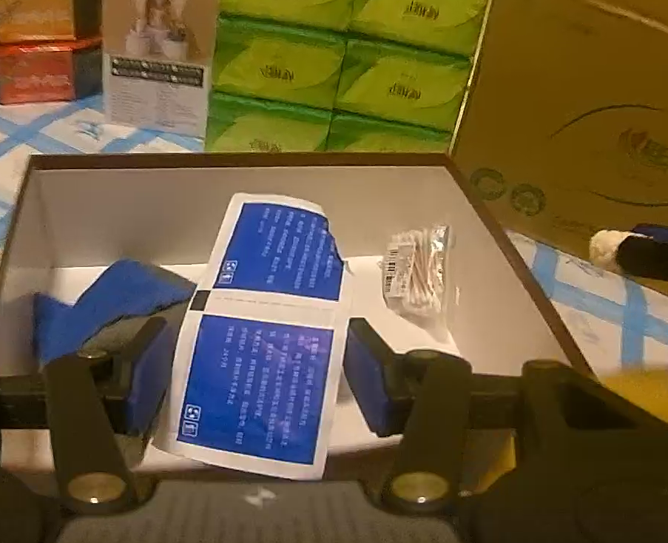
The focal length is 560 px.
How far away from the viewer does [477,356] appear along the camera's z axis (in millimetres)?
434

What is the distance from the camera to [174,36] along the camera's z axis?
1.738 feet

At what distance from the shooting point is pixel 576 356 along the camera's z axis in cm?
32.3

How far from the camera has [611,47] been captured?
1.423 ft

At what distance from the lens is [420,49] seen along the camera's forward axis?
1.682 feet

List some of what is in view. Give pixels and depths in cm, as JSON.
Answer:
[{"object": "large cardboard box", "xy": [660, 83], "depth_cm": 43.0}, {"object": "blue-printed white packet", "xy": [268, 327], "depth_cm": 15.3}]

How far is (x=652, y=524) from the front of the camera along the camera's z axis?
0.168 ft

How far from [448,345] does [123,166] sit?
0.301 m

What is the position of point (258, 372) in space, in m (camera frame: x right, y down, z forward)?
(-0.020, 0.027, 0.147)

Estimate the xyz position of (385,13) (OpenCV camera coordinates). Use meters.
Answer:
(0.055, -0.245, 0.490)

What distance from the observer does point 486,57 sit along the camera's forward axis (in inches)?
19.60

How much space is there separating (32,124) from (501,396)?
25.46 inches

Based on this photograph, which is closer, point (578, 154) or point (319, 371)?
point (319, 371)

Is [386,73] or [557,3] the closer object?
[557,3]

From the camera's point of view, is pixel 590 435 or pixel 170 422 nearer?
pixel 590 435

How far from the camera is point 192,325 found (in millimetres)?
153

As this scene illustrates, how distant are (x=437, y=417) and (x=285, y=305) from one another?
0.261 ft

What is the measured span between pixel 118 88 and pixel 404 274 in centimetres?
38.4
